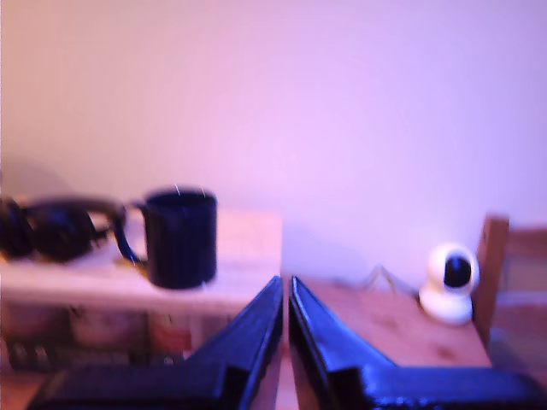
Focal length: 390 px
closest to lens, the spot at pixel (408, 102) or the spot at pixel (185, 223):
The spot at pixel (185, 223)
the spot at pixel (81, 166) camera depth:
0.771 m
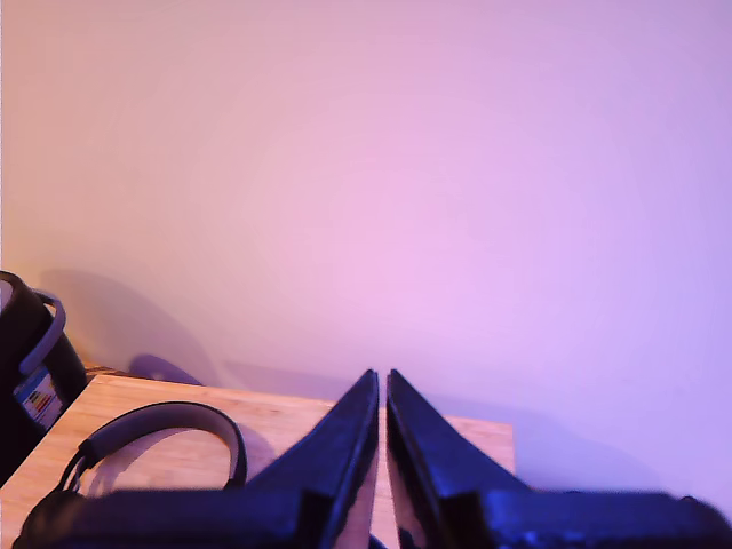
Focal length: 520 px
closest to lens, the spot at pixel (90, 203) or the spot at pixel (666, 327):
The spot at pixel (666, 327)
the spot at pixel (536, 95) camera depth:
0.378 m
